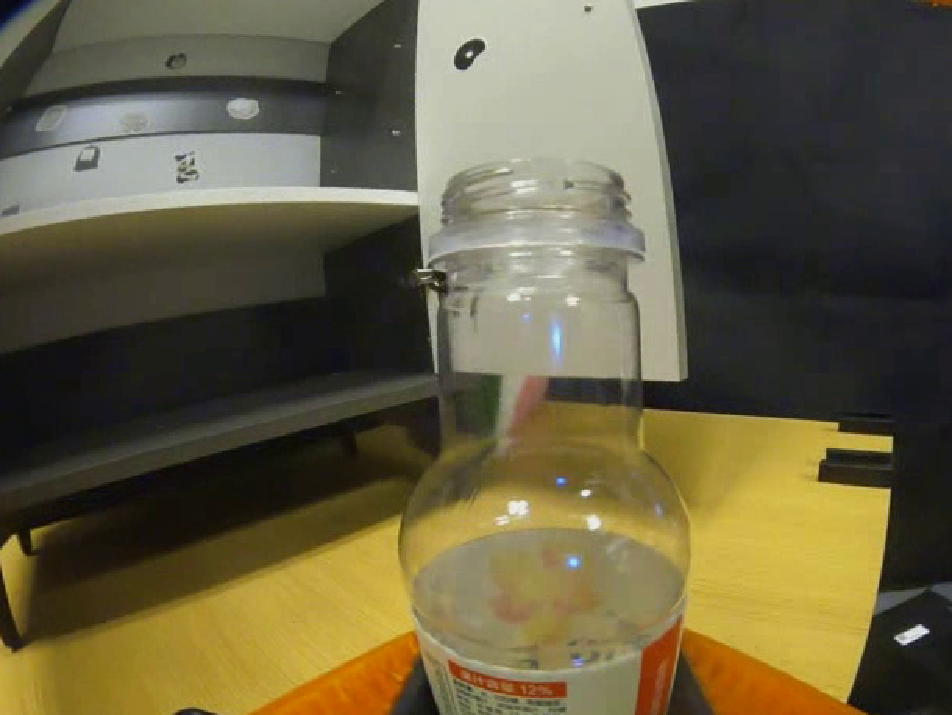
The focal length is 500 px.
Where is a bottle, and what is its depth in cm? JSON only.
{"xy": [545, 517], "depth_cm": 8.7}
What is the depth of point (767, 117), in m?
0.96
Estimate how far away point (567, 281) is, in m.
0.09
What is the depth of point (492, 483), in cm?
9.1
